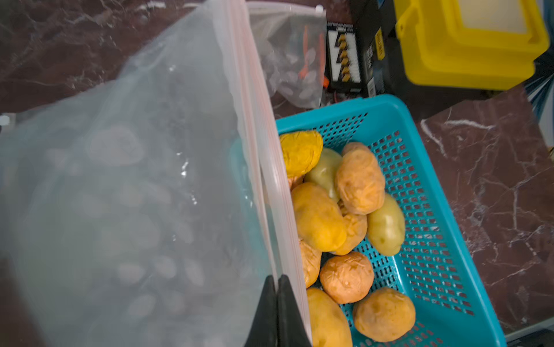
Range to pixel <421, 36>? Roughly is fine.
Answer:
around 24 cm
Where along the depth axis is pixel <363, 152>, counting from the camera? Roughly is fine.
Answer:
around 25 cm
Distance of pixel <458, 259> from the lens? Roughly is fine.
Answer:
around 25 cm
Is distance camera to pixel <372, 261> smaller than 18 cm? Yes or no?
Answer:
no
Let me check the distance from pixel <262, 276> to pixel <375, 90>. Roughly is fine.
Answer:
around 34 cm
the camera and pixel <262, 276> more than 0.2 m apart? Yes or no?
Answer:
yes
